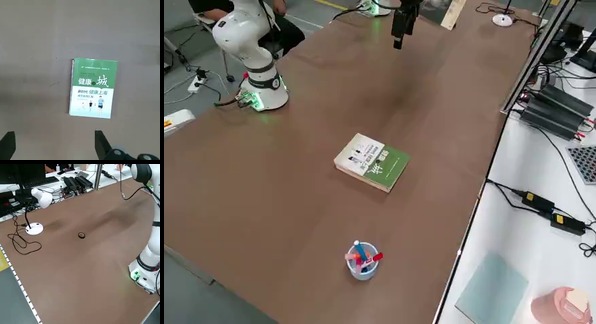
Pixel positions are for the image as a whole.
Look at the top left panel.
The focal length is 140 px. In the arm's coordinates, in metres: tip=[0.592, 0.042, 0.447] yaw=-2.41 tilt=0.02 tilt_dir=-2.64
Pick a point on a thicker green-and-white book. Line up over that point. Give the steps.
Thicker green-and-white book: at (94, 87)
Going straight down, the gripper lands at: (60, 84)
Error right in the image ≈ 0.139 m
Error up in the image ≈ -0.011 m
Image right, in the arm's axes = (cos(yaw), sin(yaw)) = (cos(-2.41), sin(-2.41)) = (-0.744, -0.668)
Image up, in the arm's axes = (-sin(yaw), cos(yaw)) = (0.668, -0.744)
Move = error right × image right + error up × image up = 0.139 × (-0.744, -0.668) + (-0.011) × (0.668, -0.744) = (-0.111, -0.085) m
New position = tip + move = (0.592, 0.042) + (-0.111, -0.085) = (0.481, -0.043) m
Distance to move = √((-0.111)² + (-0.085)²) = 0.140 m
Lined up already (within 0.02 m)? 0.140 ≥ 0.02, so no
